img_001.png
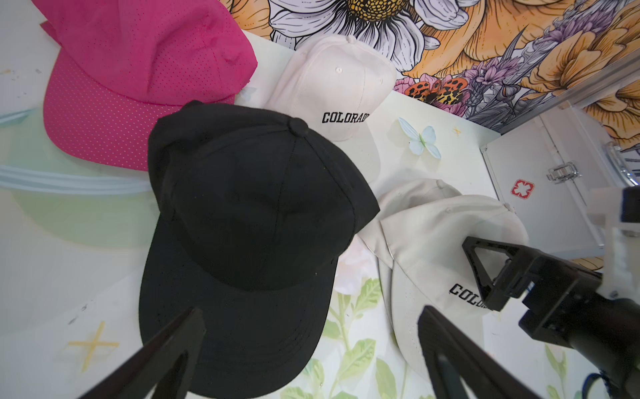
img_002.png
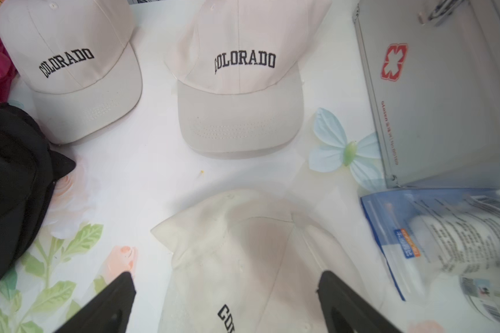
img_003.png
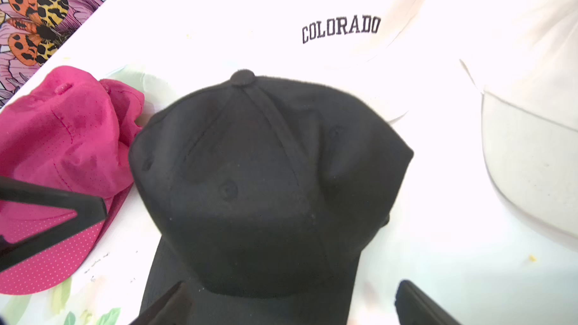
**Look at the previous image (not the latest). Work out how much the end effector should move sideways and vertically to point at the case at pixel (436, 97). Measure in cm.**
right 17.7 cm, up 6.5 cm

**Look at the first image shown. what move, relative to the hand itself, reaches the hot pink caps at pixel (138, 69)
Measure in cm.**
left 17.0 cm, up 9.0 cm, forward 18.3 cm

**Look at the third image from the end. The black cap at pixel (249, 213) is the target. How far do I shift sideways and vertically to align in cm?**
left 4.3 cm, up 0.7 cm

